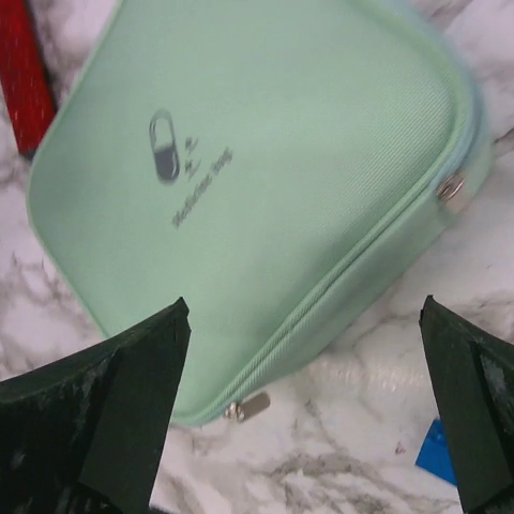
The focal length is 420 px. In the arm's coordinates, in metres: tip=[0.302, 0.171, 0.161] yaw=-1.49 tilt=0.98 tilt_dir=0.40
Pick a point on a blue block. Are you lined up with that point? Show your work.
Blue block: at (433, 459)
Where the gripper would land, going straight down: (405, 294)
Error right in the picture ≈ 0.021 m
Error up in the picture ≈ -0.096 m
Picture right, in the arm's axes = (cos(yaw), sin(yaw)) = (cos(-1.49), sin(-1.49)) = (0.081, -0.997)
Picture up, in the arm's axes = (-sin(yaw), cos(yaw)) = (0.997, 0.081)
Move = error right × picture right + error up × picture up = 0.021 × (0.081, -0.997) + (-0.096) × (0.997, 0.081) = (-0.094, -0.029) m
Target = tip + move = (0.302, 0.171) + (-0.094, -0.029) = (0.208, 0.142) m
Length of the move = √((-0.094)² + (-0.029)²) = 0.098 m
Lined up (within 0.02 m)? 0.098 ≥ 0.02, so no
